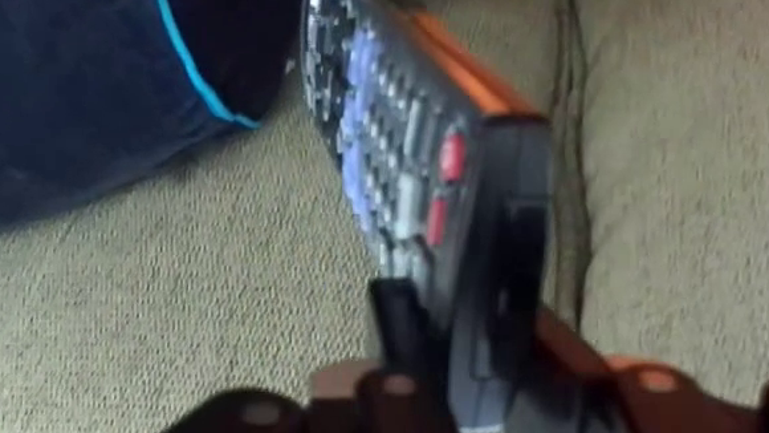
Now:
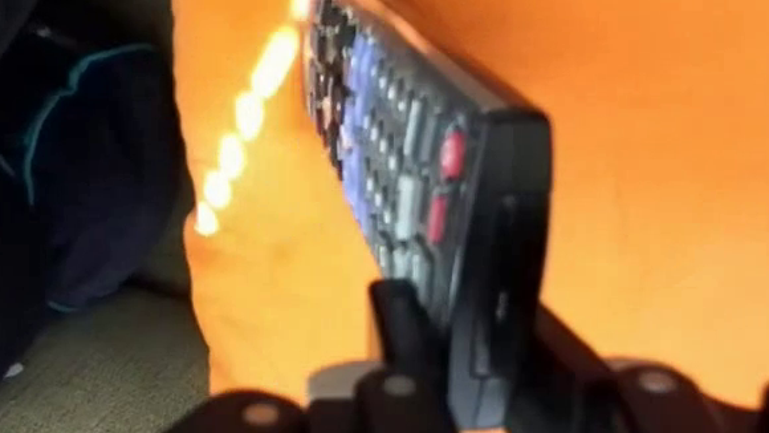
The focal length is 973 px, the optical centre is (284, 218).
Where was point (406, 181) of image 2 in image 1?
moved
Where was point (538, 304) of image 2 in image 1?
on the gripper
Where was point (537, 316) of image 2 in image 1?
on the gripper
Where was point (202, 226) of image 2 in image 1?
out of view
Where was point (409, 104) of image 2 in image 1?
moved
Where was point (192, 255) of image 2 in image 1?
out of view
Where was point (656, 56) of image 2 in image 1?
out of view
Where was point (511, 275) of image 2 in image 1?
on the gripper
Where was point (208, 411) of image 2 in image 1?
on the gripper
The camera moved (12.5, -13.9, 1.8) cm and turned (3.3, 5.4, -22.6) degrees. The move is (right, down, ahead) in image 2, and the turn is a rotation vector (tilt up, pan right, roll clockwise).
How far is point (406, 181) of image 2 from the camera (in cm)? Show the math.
In image 1: it moved, so can't triangulate
Depth ≈ 17.0 cm
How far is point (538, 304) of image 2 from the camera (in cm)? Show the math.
In image 1: it moves with the camera, so can't triangulate
Depth ≈ 15.0 cm
